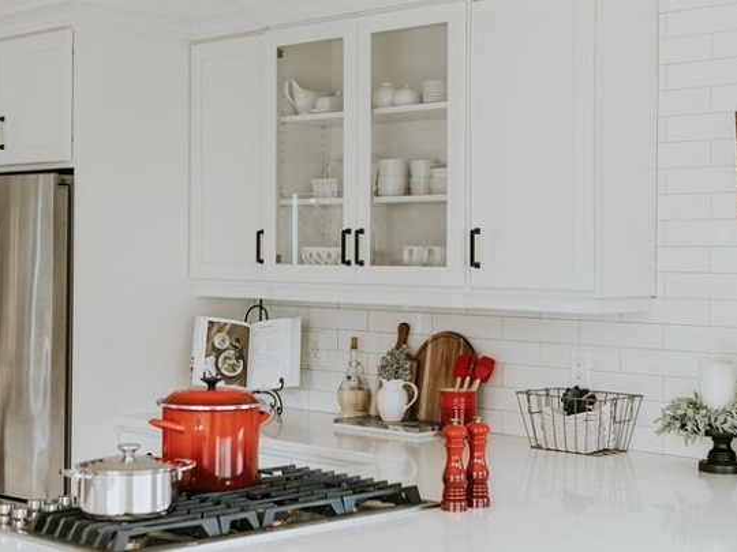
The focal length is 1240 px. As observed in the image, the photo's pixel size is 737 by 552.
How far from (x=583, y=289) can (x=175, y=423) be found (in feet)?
4.07

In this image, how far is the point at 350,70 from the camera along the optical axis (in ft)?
12.8

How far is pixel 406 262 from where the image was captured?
3.75m

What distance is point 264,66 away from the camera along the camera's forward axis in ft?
13.9

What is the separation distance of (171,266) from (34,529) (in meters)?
2.11

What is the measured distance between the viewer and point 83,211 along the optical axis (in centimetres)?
419

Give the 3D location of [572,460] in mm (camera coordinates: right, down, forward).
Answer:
(572, 517, 3472)

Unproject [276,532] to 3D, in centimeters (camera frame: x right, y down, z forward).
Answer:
(-18, 51, 244)

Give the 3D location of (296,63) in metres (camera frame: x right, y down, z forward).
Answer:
(-0.24, -0.70, 4.09)

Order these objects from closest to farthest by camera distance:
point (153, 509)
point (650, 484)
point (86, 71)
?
point (153, 509), point (650, 484), point (86, 71)

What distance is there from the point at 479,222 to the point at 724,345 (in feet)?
2.50

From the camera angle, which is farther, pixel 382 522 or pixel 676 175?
pixel 676 175

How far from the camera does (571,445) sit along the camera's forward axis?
3.56 metres

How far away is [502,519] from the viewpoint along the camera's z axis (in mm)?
2631

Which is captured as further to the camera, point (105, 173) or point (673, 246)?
point (105, 173)

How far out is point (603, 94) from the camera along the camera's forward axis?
3.34 m

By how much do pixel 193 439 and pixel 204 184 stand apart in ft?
6.45

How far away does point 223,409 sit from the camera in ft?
8.63

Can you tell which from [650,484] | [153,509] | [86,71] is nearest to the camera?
[153,509]

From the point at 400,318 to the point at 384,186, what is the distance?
0.59m

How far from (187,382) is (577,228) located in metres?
1.77

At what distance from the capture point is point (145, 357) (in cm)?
437

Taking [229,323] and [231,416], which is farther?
[229,323]
